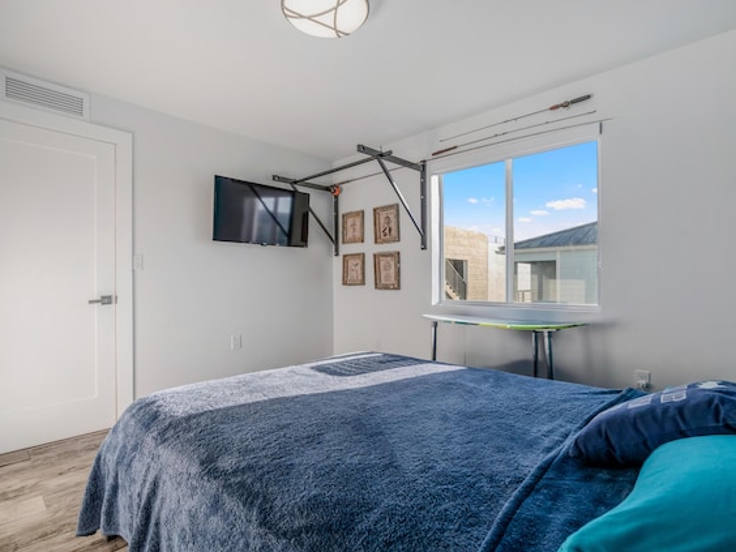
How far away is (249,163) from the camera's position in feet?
12.0

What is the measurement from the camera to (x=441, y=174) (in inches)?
136

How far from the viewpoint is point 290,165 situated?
3.97 m

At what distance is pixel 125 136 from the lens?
2.89 m

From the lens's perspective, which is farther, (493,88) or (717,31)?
(493,88)

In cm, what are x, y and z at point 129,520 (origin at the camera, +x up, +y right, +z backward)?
(-82, -80, -131)

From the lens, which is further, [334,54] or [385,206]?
[385,206]

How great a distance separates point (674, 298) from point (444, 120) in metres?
2.09

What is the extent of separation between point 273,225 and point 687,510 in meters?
3.42

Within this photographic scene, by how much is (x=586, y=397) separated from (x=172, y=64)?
285cm

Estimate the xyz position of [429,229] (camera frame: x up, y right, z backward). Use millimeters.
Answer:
(414, 546, -3426)

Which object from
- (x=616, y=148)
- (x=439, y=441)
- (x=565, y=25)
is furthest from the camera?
(x=616, y=148)

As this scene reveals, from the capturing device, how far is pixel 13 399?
247 centimetres

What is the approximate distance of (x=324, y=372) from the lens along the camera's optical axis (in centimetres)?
190

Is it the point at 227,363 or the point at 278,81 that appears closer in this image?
the point at 278,81

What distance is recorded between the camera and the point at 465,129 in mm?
3221

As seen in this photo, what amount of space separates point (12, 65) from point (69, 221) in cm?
98

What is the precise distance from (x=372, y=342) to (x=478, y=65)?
2.52 m

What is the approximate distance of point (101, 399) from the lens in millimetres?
2786

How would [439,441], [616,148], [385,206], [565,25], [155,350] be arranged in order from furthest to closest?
[385,206] → [155,350] → [616,148] → [565,25] → [439,441]

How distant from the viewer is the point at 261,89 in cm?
271

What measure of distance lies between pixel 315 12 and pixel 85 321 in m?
2.50

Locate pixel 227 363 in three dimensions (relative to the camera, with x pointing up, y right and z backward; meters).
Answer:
(-0.78, -1.25, -3.46)
